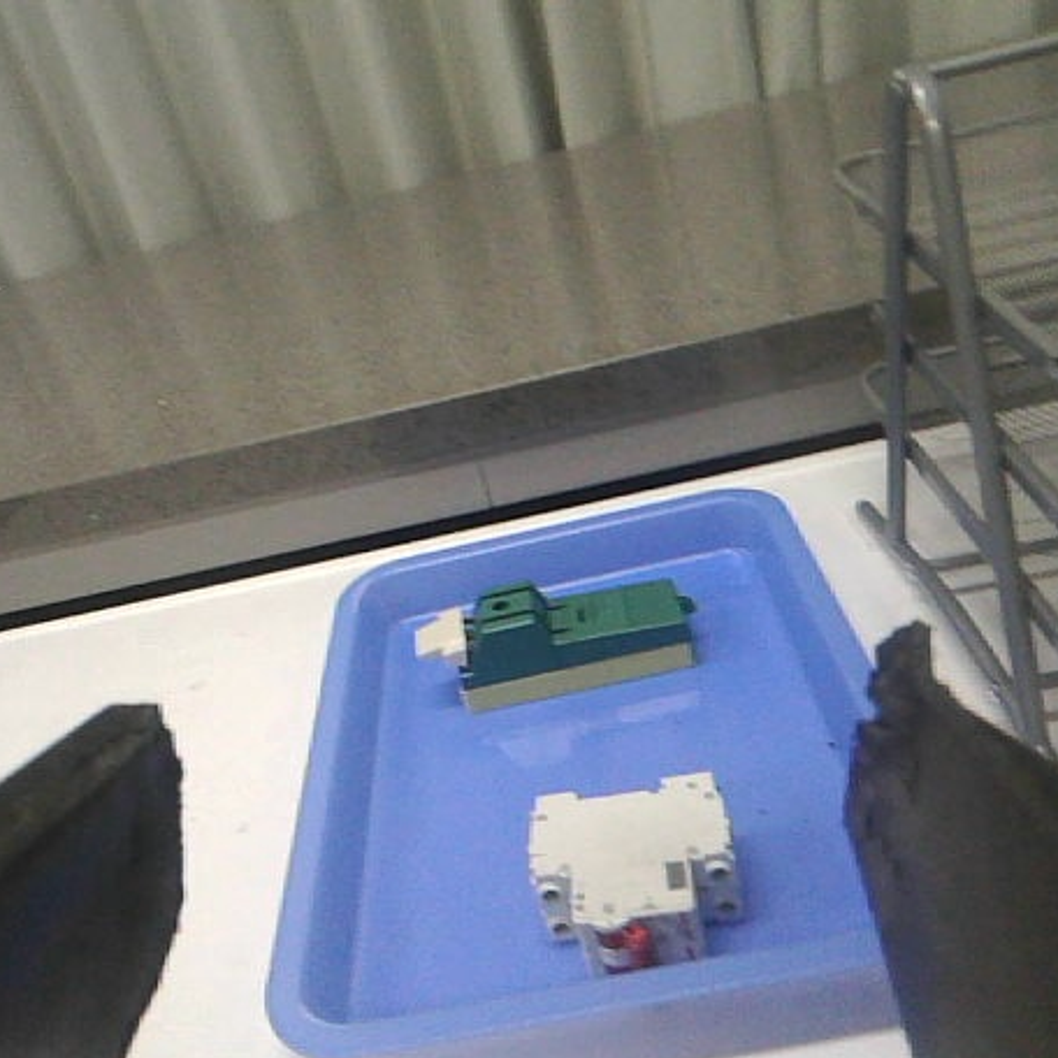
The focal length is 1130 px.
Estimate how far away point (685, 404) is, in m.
0.72
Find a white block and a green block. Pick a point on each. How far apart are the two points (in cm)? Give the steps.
White block: at (639, 866), depth ≈ 42.0 cm
Green block: at (569, 643), depth ≈ 56.5 cm
Offset in the image plane ≈ 6.7 cm
Depth offset = 56.5 - 42.0 = 14.5 cm
Total distance = √(offset in the image plane² + depth offset²) = √(6.7² + 14.5²) = 16.0 cm
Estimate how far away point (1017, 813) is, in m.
0.08
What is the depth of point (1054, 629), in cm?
42.8
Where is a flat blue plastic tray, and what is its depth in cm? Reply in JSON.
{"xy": [377, 931], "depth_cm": 47.0}
